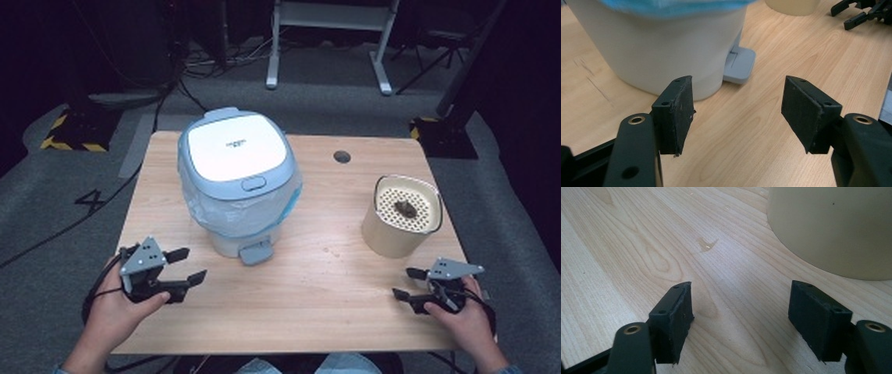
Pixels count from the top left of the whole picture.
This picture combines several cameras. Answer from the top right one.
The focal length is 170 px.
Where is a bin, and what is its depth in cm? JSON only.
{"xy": [666, 43], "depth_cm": 15.4}
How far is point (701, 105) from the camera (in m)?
0.230
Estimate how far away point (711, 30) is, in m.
0.154
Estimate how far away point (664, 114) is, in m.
0.074
